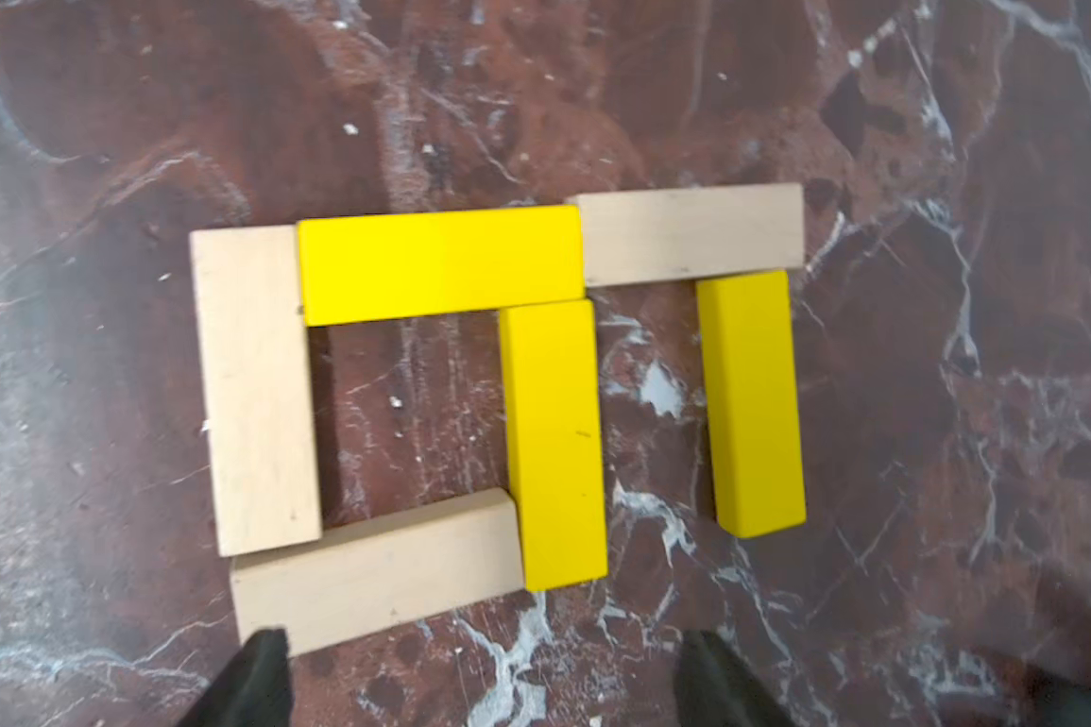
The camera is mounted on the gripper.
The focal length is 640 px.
### Compute the depth of the pale wood building block at (710, 231) in camera coordinates.
A) 115 mm
B) 226 mm
B)

### I'd like to know the width of the longer pale block at (245, 262).
A) 60 mm
B) 8 mm
C) 15 mm
D) 30 mm
D)

### Could you tell me whether the yellow block at (748, 346) would fit into a gap 58 mm wide?
A) Yes
B) No
A)

### How much is the distance from the pale wood building block at (710, 231) to the yellow block at (748, 346)?
A) 66 mm
B) 42 mm
B)

### Give me the longest visible dimension of the longer pale block at (245, 262).
A) 130 mm
B) 89 mm
B)

### What is the length of the yellow block at (748, 346) at its widest or tallest, whichever is longer?
A) 90 mm
B) 150 mm
A)

### The yellow block at (748, 346) — depth?
A) 122 mm
B) 233 mm
C) 34 mm
D) 64 mm
B)

